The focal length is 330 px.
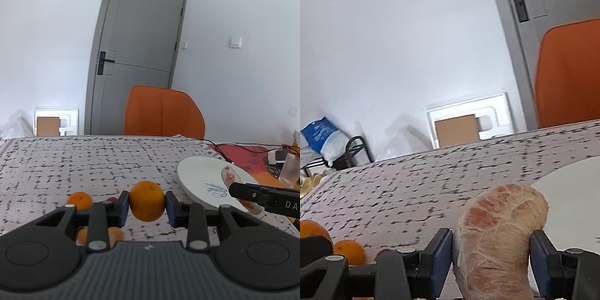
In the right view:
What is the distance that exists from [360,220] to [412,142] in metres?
1.40

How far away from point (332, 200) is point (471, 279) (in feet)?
1.59

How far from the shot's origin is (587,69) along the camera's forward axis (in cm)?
71.5

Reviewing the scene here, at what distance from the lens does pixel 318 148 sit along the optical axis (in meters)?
1.95

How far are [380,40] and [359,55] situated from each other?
0.17 meters

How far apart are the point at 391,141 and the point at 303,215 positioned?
136.1 cm

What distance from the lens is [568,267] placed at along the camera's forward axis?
93mm

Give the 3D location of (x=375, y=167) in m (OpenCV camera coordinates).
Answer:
(-0.146, 0.033, 0.641)

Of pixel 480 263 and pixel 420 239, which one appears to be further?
pixel 420 239

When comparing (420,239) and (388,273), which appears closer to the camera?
(388,273)

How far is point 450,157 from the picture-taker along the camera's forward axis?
22.02 inches

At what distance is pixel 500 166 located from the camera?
0.46 metres

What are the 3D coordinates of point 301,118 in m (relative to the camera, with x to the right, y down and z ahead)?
(-1.055, -0.224, 2.177)

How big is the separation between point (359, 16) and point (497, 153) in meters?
1.62

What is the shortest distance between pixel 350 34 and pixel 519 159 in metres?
1.72

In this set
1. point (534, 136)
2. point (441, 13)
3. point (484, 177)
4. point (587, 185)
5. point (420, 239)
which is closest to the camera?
point (587, 185)

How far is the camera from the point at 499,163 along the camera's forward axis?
46.9 centimetres

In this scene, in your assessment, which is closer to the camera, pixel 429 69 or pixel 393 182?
pixel 393 182

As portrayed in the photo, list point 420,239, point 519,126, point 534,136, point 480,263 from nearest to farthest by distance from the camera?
point 480,263, point 420,239, point 534,136, point 519,126

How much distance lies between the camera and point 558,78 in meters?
0.70

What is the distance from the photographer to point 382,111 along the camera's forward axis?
200.3cm

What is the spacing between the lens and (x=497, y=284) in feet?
0.37

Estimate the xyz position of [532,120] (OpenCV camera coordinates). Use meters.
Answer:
(0.447, -0.160, 1.770)
